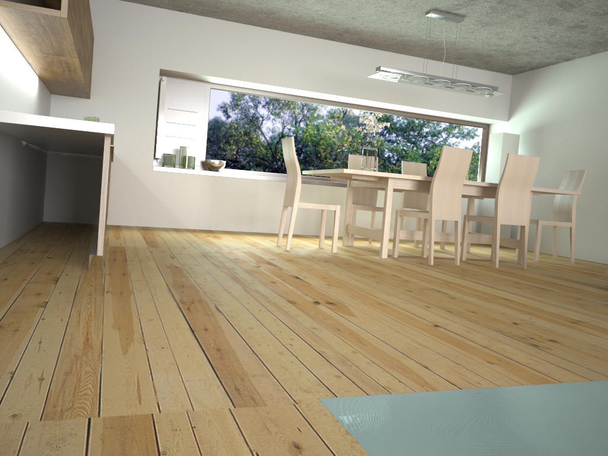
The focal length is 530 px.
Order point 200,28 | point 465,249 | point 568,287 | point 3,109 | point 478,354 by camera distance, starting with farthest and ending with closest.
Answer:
1. point 200,28
2. point 465,249
3. point 568,287
4. point 3,109
5. point 478,354

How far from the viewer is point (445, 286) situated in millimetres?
3369

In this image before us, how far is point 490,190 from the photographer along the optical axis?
16.4 ft

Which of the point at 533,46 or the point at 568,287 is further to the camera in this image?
the point at 533,46

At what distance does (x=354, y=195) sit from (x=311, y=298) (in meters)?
3.53

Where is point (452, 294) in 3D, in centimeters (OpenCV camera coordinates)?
(87, 48, 308)

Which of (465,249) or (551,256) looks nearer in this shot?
(465,249)

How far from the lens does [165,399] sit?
50.1 inches

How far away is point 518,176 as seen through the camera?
15.4 feet

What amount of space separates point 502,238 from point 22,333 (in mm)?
4792

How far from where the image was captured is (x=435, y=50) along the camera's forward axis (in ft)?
21.8

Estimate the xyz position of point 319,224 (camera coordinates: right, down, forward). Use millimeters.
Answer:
(192, 159, 6683)

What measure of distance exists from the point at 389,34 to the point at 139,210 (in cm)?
352

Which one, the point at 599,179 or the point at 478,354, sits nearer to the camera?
the point at 478,354

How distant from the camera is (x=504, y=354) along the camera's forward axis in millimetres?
1899

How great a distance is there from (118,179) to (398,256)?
317 cm

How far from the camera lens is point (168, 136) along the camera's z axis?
6326 millimetres

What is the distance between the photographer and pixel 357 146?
23.9 feet

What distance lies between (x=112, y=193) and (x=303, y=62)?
108 inches

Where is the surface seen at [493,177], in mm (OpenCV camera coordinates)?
(2584, -478, 7191)

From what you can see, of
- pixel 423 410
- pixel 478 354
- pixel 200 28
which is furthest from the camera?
pixel 200 28

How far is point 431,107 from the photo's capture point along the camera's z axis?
7.14 metres

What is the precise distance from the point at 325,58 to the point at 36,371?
5.78m
